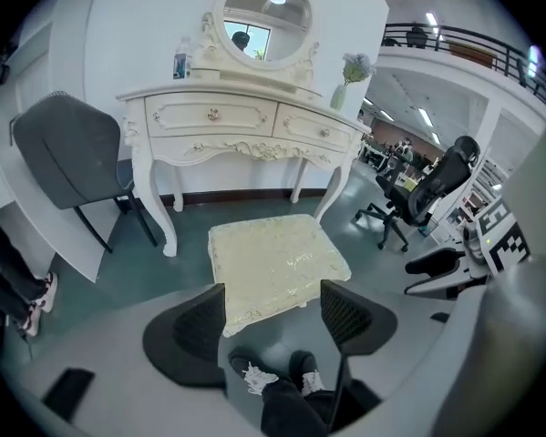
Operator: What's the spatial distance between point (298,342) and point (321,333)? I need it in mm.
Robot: 128
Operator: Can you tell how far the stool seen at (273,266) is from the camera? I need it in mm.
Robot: 310
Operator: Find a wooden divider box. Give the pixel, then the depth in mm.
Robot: Not in this picture.
